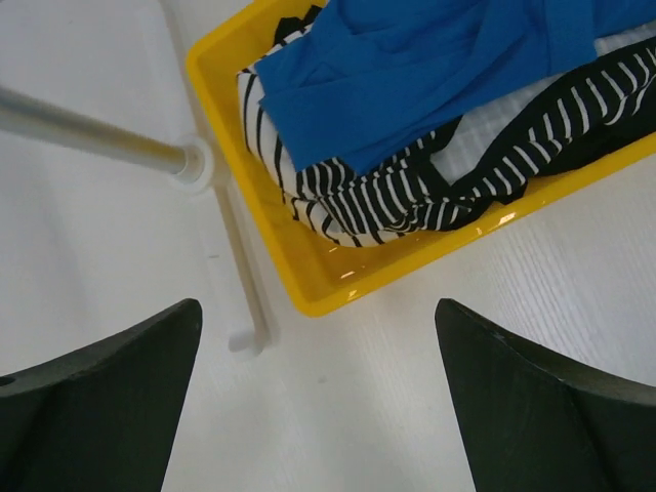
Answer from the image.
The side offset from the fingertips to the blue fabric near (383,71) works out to 3.7cm right.
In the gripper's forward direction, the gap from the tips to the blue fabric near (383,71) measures 14.8cm.
